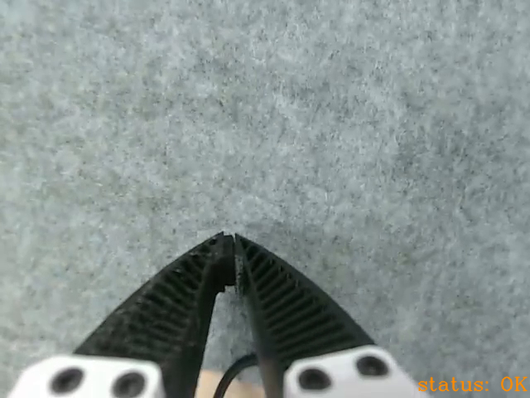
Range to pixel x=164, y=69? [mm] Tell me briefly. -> About 150 millimeters.
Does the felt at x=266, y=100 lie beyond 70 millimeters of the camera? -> Yep
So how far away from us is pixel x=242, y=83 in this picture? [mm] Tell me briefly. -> 151 millimeters, roughly.
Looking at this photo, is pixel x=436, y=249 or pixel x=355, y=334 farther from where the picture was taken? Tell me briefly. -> Pixel x=436, y=249 is farther.
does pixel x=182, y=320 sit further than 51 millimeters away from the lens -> Yep
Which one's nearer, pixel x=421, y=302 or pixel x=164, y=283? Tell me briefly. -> Pixel x=164, y=283 is nearer.
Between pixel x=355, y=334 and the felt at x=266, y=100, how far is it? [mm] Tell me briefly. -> That's roughly 95 millimeters.
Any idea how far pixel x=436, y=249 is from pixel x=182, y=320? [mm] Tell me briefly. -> 107 millimeters or so.
